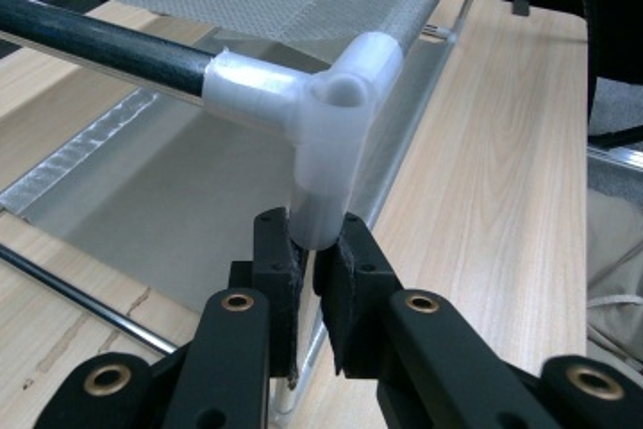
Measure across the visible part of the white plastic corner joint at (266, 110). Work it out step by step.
Real size ≈ 3.2 cm
Opposite edges: (202, 86), (362, 147)
Size in the image = √((362 - 202)² + (147 - 86)²) = 171 px
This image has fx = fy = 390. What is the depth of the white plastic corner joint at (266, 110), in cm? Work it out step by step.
Depth = focal length × real size / size in the image = 390 × 3.2 / 171 = 7.3 cm
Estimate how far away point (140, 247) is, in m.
0.282
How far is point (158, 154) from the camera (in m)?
0.341
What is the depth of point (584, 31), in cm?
49.2
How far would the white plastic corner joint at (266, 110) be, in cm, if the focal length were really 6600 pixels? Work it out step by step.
Depth = focal length × real size / size in the image = 6600 × 3.2 / 171 = 123.5 cm
